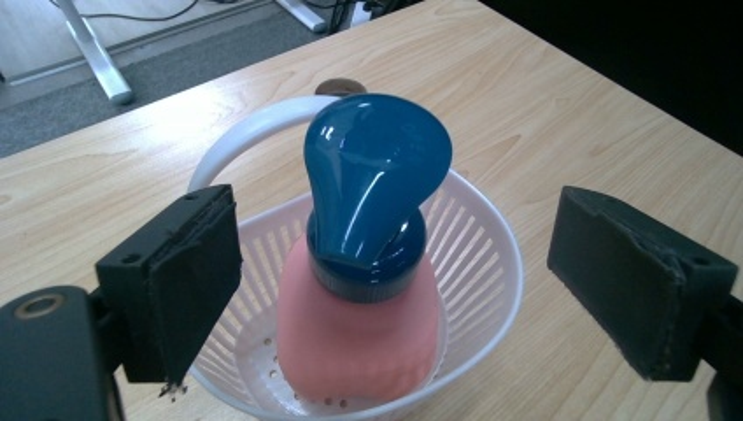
[INFO] width of the glossy blue flip cap near [377, 142] in scene: 2.7 centimetres
[INFO] the white slotted basket near [474, 249] distance from the glossy blue flip cap near [377, 142]: 12.2 centimetres
